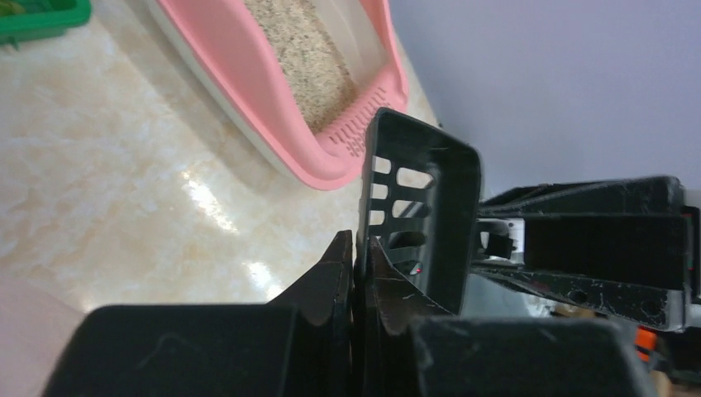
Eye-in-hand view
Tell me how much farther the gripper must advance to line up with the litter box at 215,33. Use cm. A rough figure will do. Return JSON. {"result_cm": 27}
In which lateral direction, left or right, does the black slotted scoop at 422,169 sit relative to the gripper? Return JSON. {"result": "right"}
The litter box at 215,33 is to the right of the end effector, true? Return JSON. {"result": false}
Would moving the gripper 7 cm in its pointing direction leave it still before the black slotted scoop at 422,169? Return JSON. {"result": false}
